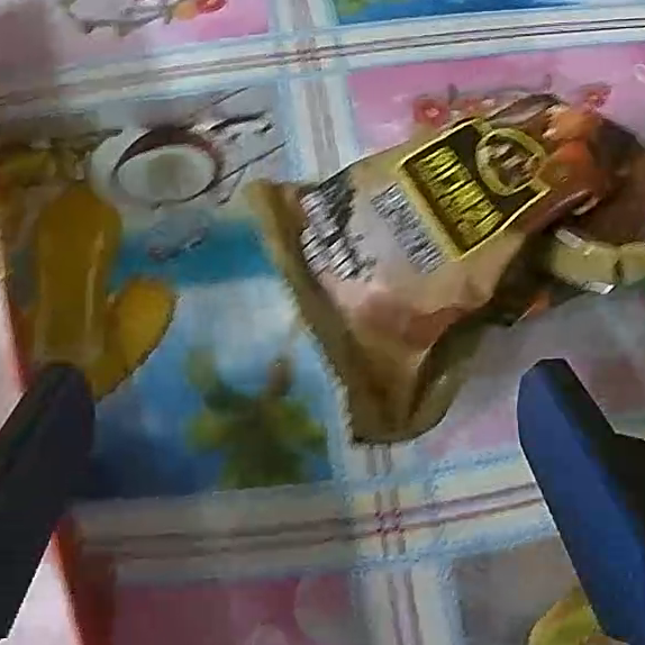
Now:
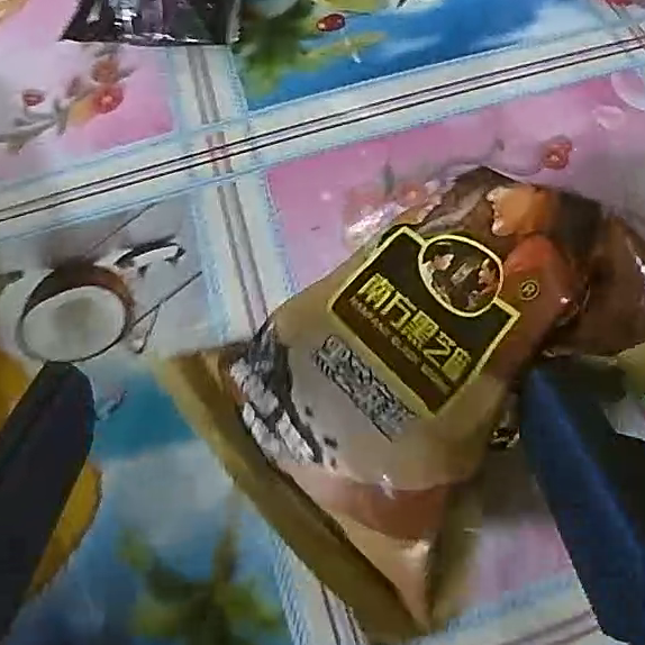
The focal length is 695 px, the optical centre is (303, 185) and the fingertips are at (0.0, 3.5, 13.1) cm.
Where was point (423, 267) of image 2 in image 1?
[481, 151]
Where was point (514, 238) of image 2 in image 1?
[561, 141]
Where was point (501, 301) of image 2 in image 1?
[537, 181]
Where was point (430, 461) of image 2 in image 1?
[451, 288]
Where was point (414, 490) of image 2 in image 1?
[432, 308]
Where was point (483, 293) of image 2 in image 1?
[524, 177]
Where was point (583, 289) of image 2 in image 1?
[606, 191]
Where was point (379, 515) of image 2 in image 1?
[398, 324]
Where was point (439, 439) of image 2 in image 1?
[461, 274]
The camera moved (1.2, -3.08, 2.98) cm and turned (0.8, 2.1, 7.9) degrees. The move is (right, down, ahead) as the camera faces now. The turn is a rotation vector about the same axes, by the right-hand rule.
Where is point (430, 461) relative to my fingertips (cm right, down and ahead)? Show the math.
Same point in image 1: (451, 288)
Lens distortion: too large to triangulate
Estimated depth: about 11.8 cm
Right of the camera: about 2.3 cm
Down from the camera: about 5.0 cm
Offset = (right, down, depth) - fingertips = (2.3, 5.0, 11.8) - (0.0, 3.5, 13.1) = (2.3, 1.5, -1.3) cm
Between the fingers? maybe
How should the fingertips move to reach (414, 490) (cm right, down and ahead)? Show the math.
Same point in image 1: (432, 308)
Lens distortion: too large to triangulate
Estimated depth: about 11.8 cm
Right of the camera: about 2.0 cm
Down from the camera: about 5.6 cm
Offset = (right, down, depth) - fingertips = (2.0, 5.6, 11.8) - (0.0, 3.5, 13.1) = (2.0, 2.1, -1.3) cm
Between the fingers? maybe
